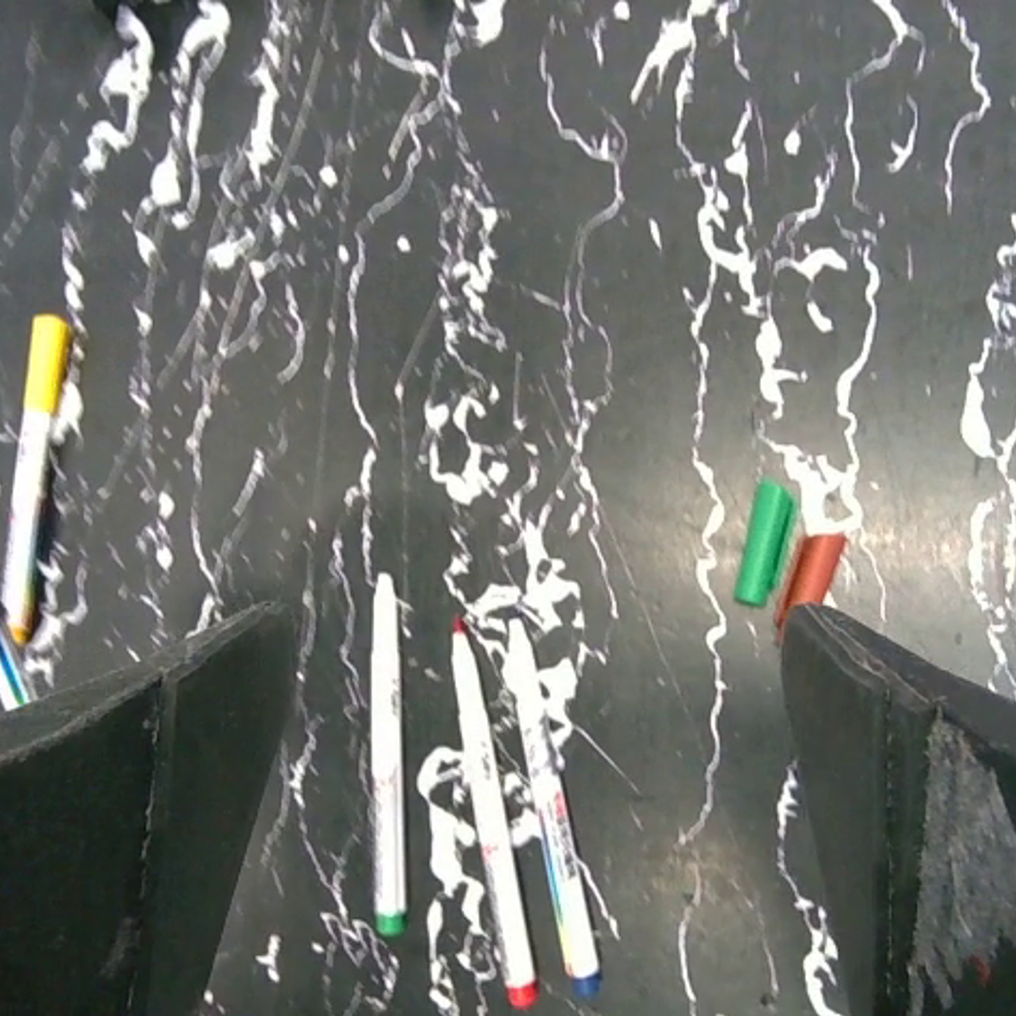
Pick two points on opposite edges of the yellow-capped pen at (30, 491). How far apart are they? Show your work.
Physical size ≈ 13.8 cm
Edges: (11, 635), (54, 316)
Apparent size = √((54 - 11)² + (635 - 316)²) = 322 px
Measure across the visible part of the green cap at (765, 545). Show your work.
Physical size ≈ 4.1 cm
Edges: (752, 604), (779, 484)
Apparent size = √((779 - 752)² + (604 - 484)²) = 123 px
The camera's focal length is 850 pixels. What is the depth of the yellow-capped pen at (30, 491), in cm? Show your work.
Distance from the camera = focal length × physical size / apparent size = 850 × 13.8 / 322 = 36.4 cm
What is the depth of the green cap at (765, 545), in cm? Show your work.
Distance from the camera = focal length × physical size / apparent size = 850 × 4.1 / 123 = 28.3 cm
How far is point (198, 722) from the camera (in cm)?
10.7
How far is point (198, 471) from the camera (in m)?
0.348
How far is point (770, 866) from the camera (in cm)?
28.2
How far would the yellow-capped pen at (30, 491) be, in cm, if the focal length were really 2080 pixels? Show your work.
Distance from the camera = focal length × physical size / apparent size = 2080 × 13.8 / 322 = 89.1 cm
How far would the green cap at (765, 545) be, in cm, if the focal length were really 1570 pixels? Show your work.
Distance from the camera = focal length × physical size / apparent size = 1570 × 4.1 / 123 = 52.3 cm
